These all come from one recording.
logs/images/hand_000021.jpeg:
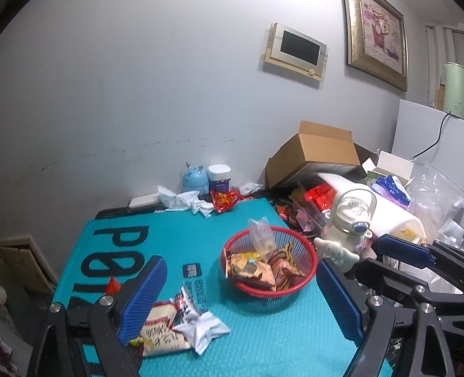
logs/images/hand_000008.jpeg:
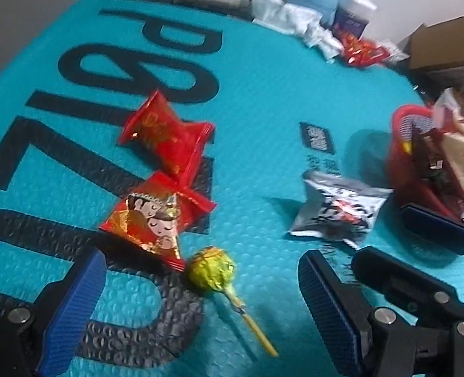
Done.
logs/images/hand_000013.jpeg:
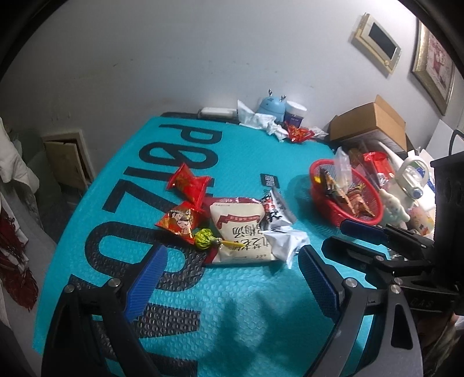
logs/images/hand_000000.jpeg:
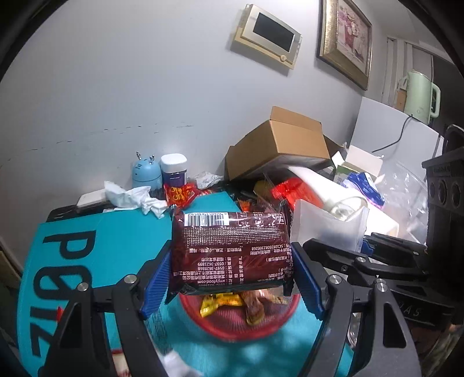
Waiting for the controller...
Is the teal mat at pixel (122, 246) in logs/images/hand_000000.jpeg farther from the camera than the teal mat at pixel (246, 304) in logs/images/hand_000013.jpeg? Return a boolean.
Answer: True
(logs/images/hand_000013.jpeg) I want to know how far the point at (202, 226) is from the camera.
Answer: 0.247 m
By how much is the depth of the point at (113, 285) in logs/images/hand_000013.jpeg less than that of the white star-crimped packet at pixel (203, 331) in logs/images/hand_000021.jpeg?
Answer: 0.175 m
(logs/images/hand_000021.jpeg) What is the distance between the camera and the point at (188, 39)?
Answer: 0.475 m
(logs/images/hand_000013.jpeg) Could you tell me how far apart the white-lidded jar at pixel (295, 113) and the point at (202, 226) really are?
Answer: 0.473 m
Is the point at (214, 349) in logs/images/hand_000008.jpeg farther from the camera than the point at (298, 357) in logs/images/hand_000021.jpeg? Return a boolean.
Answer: False
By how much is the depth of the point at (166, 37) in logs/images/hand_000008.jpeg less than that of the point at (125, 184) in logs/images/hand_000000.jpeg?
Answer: 0.109 m
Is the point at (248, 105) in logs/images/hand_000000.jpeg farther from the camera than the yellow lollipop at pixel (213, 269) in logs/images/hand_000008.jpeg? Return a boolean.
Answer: True
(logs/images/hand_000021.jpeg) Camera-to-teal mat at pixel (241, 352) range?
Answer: 0.235 m
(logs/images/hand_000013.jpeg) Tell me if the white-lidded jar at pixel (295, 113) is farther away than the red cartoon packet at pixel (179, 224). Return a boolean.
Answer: True
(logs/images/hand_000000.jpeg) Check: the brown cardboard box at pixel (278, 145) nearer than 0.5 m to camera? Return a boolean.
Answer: True
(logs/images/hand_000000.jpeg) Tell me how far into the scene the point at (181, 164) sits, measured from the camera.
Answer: 0.455 m
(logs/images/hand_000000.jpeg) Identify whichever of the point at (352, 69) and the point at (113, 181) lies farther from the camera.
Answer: The point at (352, 69)
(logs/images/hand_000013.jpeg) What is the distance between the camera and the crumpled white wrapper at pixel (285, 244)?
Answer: 0.209 m
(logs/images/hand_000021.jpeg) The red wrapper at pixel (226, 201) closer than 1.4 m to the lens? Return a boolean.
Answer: True
